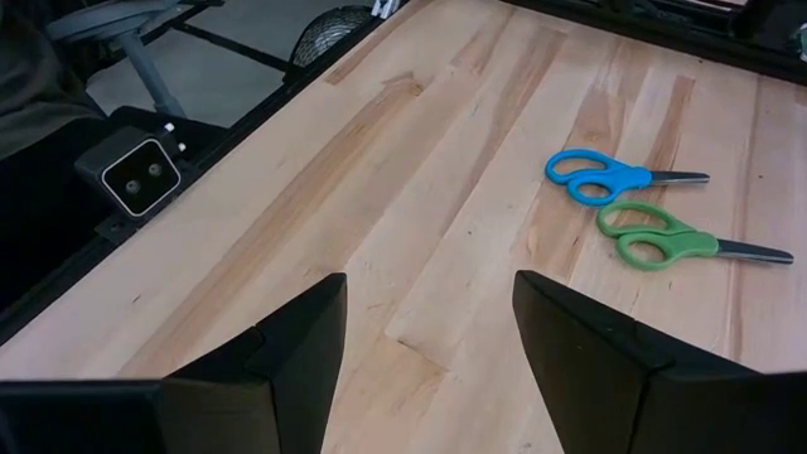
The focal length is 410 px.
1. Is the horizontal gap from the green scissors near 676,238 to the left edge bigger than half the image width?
yes
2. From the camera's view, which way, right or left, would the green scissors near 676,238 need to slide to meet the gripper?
left
